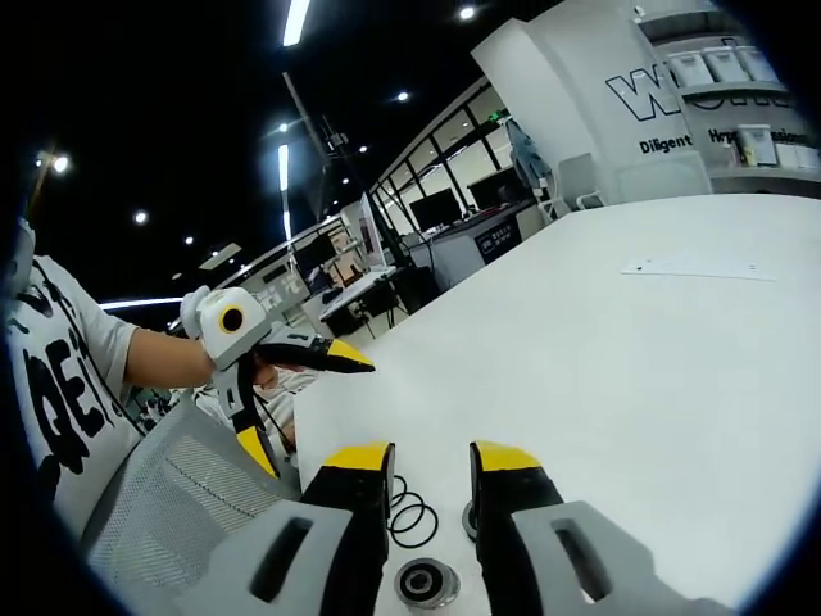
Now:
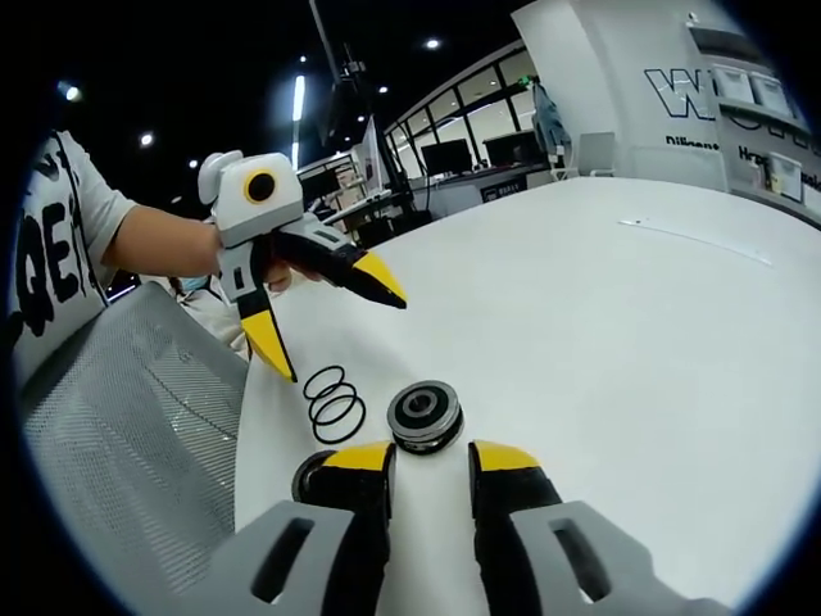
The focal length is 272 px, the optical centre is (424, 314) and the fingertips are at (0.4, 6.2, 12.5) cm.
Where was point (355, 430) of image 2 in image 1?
[430, 537]
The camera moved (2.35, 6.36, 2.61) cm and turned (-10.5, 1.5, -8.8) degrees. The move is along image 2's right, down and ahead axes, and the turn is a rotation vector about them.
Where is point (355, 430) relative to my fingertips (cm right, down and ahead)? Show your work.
Match in image 1: (430, 537)
Lens distortion: significant, but it mostly cancels in the depth
Corrected for the turn = (430, 537) rotated by (10.5, -1.5, 8.8) degrees = (396, 462)
Parallax in x = 396 - 355 = 41 px
Pixels from centre = 396 - 424 = -28 px
Depth = (focal length · move right - pixels from centre · move ahead) / parallax = (272 · 2.35 - (-28) · 2.61) / 41 = (639.2 - (-73.08)) / 41 = 712.28 / 41 = 17.4 cm
Right of the camera ≈ -4.8 cm
Down from the camera ≈ 8.1 cm
From the fingertips = (right, down, depth) - fingertips = (-4.8, 8.1, 17.4) - (0.4, 6.2, 12.5) = (-5.2, 1.9, 4.9) cm
Between the fingers? no
